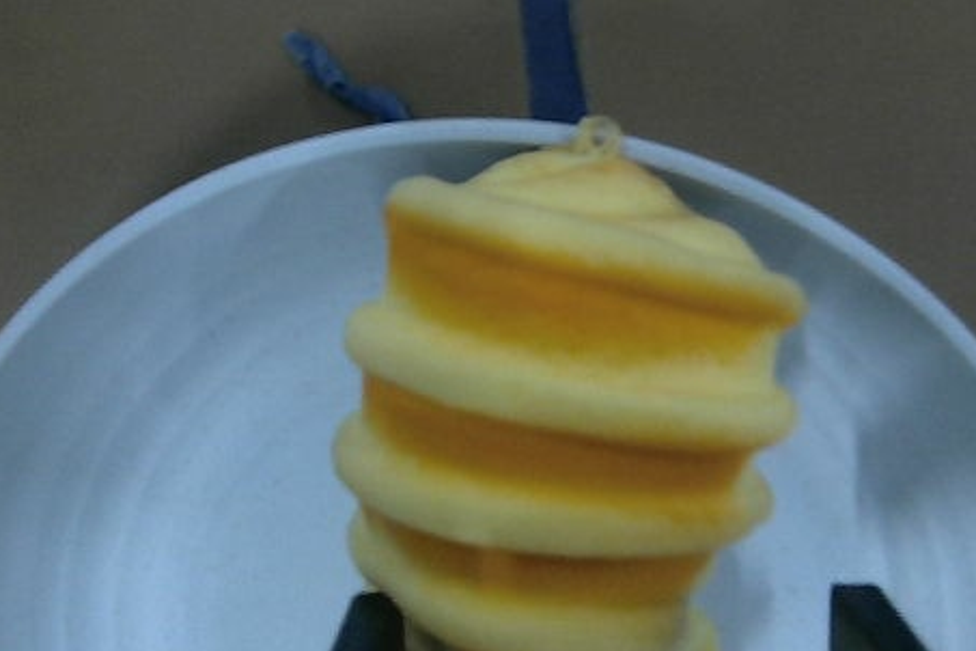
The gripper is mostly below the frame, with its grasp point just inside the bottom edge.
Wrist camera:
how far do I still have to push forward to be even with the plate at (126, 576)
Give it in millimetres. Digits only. 27
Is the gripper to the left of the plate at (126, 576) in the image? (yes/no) No.
